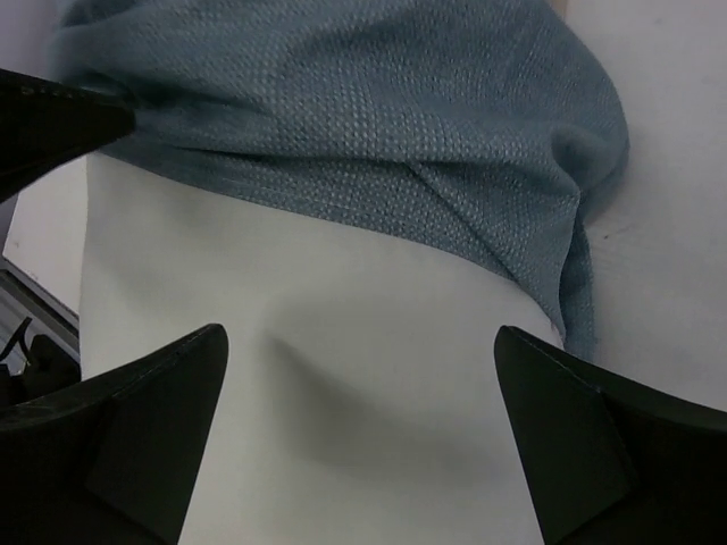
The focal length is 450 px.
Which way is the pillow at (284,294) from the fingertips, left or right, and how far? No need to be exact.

Left by 3 cm.

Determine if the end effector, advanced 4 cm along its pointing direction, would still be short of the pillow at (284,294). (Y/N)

N.

